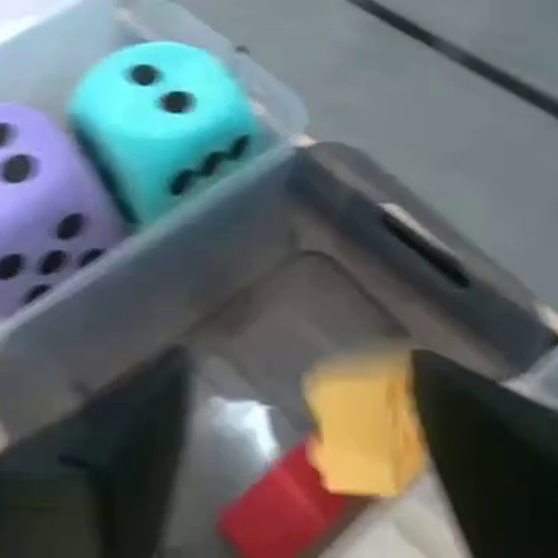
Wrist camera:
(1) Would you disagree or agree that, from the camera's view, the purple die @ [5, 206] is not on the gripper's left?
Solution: Disagree
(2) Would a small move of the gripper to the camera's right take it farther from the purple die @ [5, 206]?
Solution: Yes
